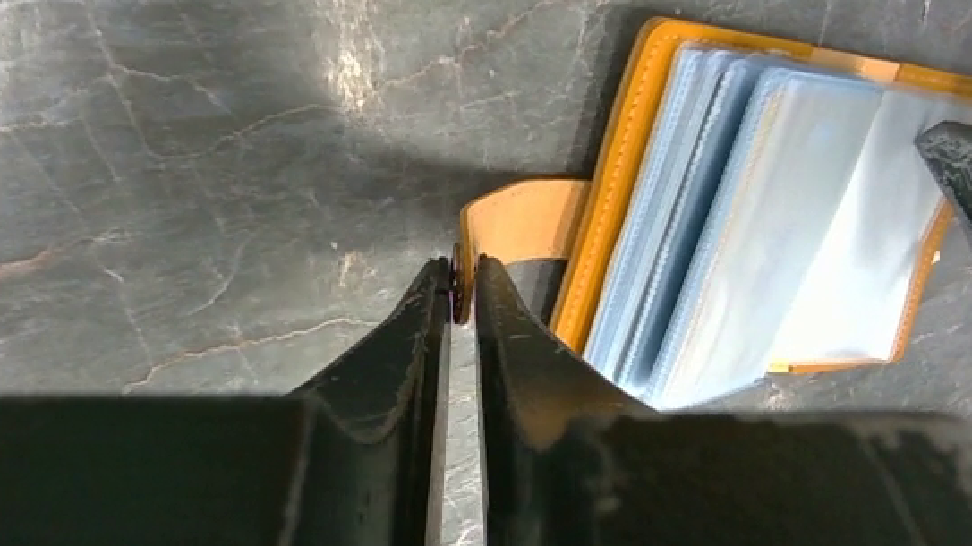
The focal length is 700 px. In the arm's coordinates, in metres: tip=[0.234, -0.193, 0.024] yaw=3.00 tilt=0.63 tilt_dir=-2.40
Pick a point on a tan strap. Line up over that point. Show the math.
Tan strap: pixel (525, 221)
Spot straight below the gripper: (432, 248)
Offset right in the image ≈ 0.023 m
Offset up in the image ≈ 0.003 m
Image right, in the arm's axes = (cos(yaw), sin(yaw)) = (cos(3.00), sin(3.00)) = (-0.990, 0.141)
Image up, in the arm's axes = (-sin(yaw), cos(yaw)) = (-0.141, -0.990)
Move = offset right × image right + offset up × image up = 0.023 × (-0.990, 0.141) + 0.003 × (-0.141, -0.990) = (-0.023, 0.000) m
Target = tip + move = (0.234, -0.193) + (-0.023, 0.000) = (0.211, -0.193) m
Length of the move = √((-0.023)² + 0.000²) = 0.023 m
Lined up before moving (within 0.02 m)? 0.023 ≥ 0.02, so no
